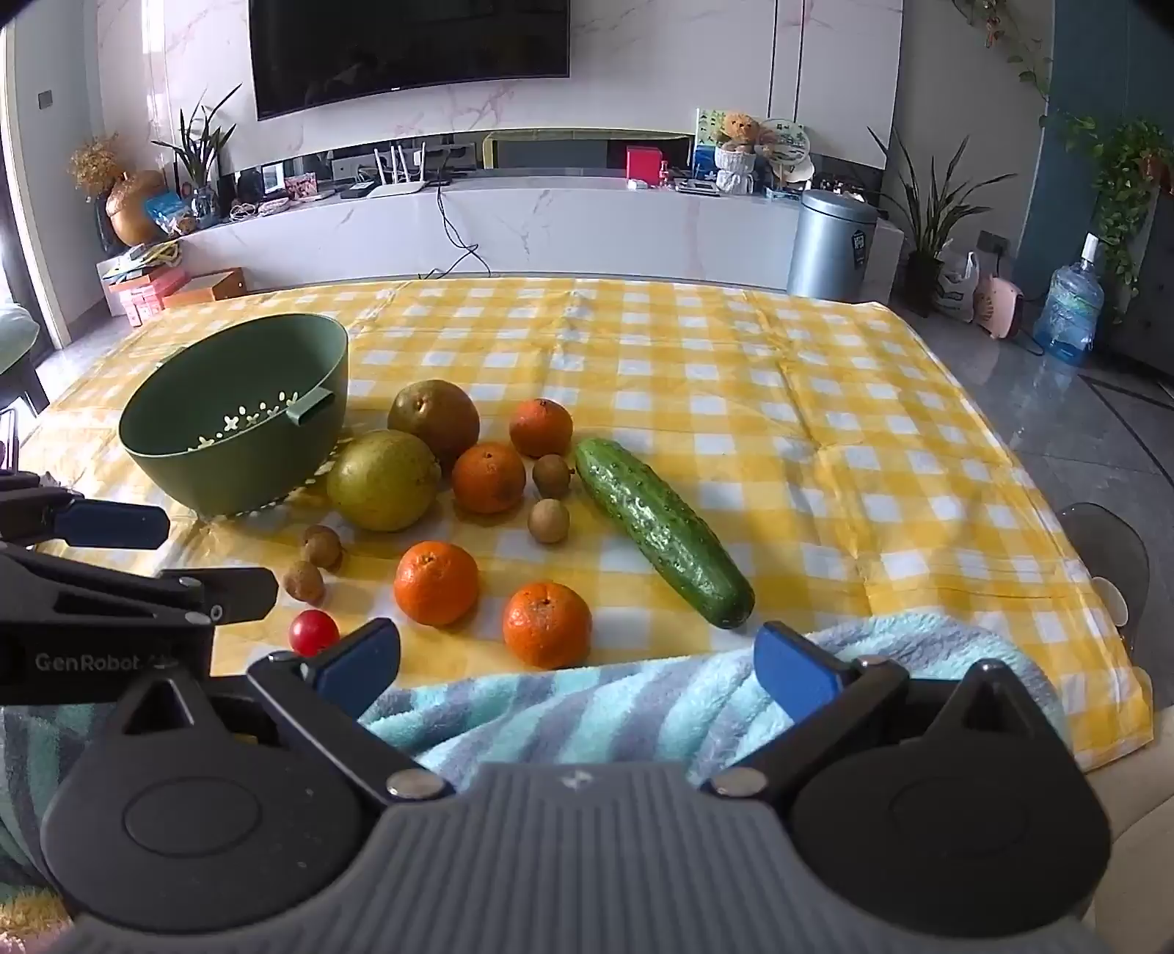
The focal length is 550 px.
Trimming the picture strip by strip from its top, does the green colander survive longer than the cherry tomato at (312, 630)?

no

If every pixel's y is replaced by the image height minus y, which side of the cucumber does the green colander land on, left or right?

left

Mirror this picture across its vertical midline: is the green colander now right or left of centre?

right

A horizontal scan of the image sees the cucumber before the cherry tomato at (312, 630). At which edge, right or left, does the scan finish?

left

